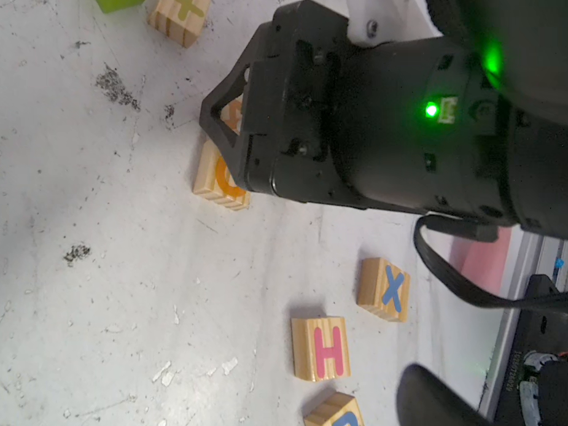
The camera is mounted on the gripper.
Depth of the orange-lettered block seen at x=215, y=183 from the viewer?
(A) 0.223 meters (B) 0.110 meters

A

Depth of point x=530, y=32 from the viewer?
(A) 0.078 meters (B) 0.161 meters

A

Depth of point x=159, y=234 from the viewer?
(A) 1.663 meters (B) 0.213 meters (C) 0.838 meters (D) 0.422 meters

B

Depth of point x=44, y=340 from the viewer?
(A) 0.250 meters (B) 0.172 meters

B

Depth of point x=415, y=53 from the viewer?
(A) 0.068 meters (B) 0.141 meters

B

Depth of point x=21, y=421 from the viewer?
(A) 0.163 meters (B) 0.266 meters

A

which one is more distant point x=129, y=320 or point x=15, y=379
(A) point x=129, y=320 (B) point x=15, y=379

A

